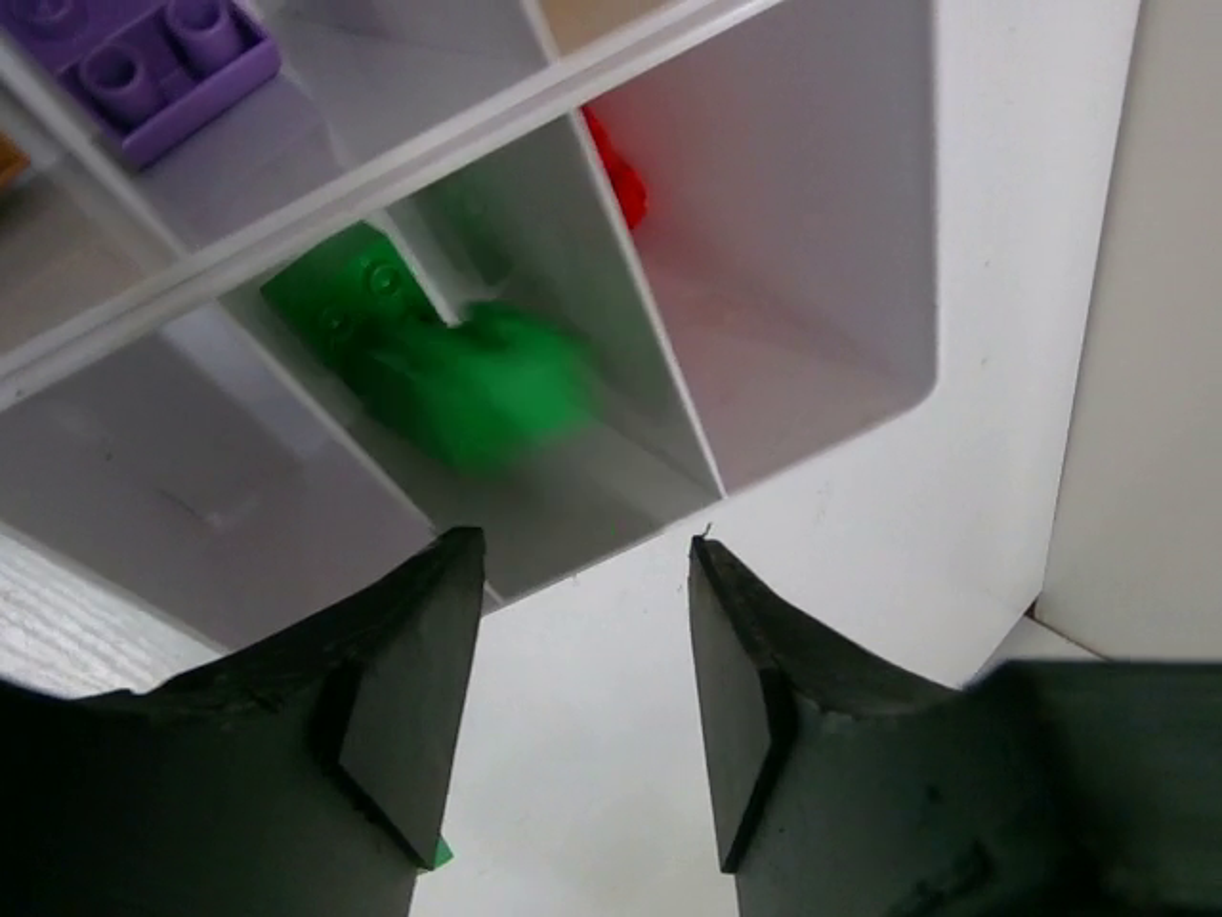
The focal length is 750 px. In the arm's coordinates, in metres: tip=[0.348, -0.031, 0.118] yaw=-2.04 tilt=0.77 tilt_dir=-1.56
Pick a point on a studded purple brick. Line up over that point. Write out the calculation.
Studded purple brick: pixel (165, 67)
Spot straight below the gripper: (458, 455)
Error right in the image ≈ -0.038 m
Error up in the image ≈ 0.084 m
Image right, in the arm's axes = (cos(yaw), sin(yaw)) = (cos(-2.04), sin(-2.04)) = (-0.452, -0.892)
Image up, in the arm's axes = (-sin(yaw), cos(yaw)) = (0.892, -0.452)
Move = error right * image right + error up * image up = -0.038 * (-0.452, -0.892) + 0.084 * (0.892, -0.452) = (0.092, -0.004) m
Target = tip + move = (0.348, -0.031) + (0.092, -0.004) = (0.440, -0.035) m
Distance to move = sqrt(0.092^2 + (-0.004)^2) = 0.092 m
Lined up before moving (within 0.02 m)? 0.092 >= 0.02, so no
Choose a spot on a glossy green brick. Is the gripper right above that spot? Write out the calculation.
Glossy green brick: pixel (459, 373)
Spot straight below the gripper: (458, 455)
Error right in the image ≈ 0.003 m
Error up in the image ≈ 0.021 m
Image right, in the arm's axes = (cos(yaw), sin(yaw)) = (cos(-2.04), sin(-2.04)) = (-0.452, -0.892)
Image up, in the arm's axes = (-sin(yaw), cos(yaw)) = (0.892, -0.452)
Move = error right * image right + error up * image up = 0.003 * (-0.452, -0.892) + 0.021 * (0.892, -0.452) = (0.017, -0.012) m
Target = tip + move = (0.348, -0.031) + (0.017, -0.012) = (0.365, -0.043) m
Distance to move = sqrt(0.017^2 + (-0.012)^2) = 0.021 m
Lined up (within 0.02 m)? 0.021 >= 0.02, so no
